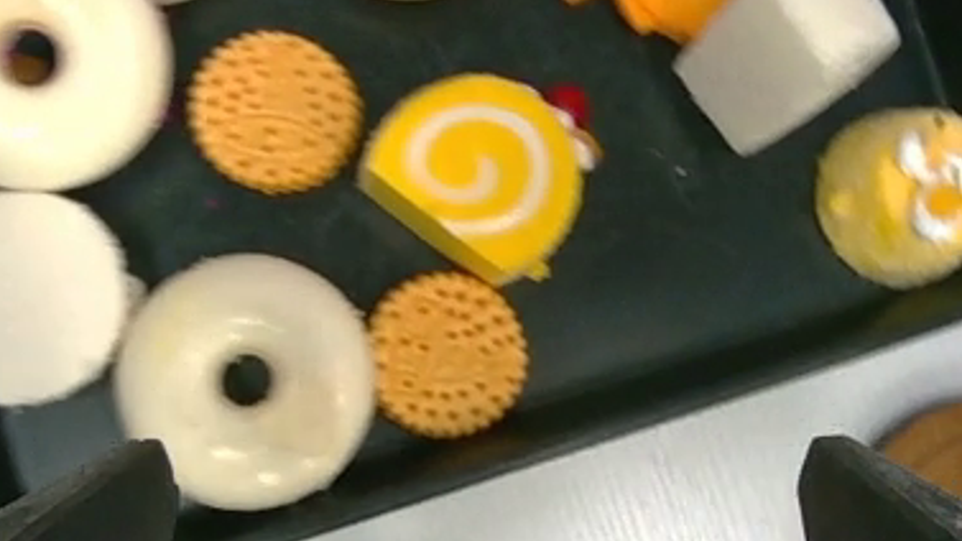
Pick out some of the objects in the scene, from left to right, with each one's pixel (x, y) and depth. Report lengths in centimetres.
1. white donut: [179, 343], 29.4 cm
2. round brown cracker: [271, 111], 32.2 cm
3. round brown cracker: [450, 355], 32.2 cm
4. yellow swirl cake roll: [483, 169], 30.6 cm

